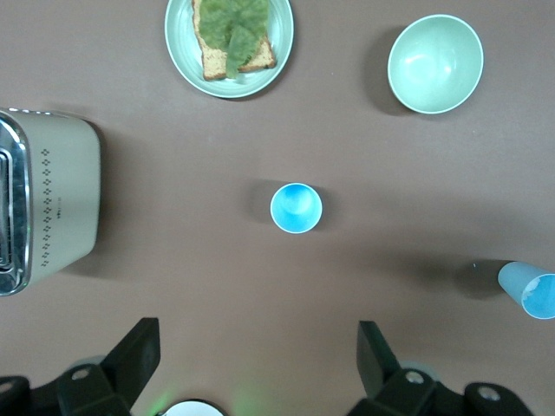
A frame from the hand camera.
The blue cup located at <296, 205>, relative to the gripper: left side or right side? right
Identify whether the end effector should move up or down in the wrist image to point at the blue cup located at <296, 205>. up
How far ahead along the tool axis is the blue cup located at <296, 205> from the TCP? (in inches) No need to be exact. Digits only. 17
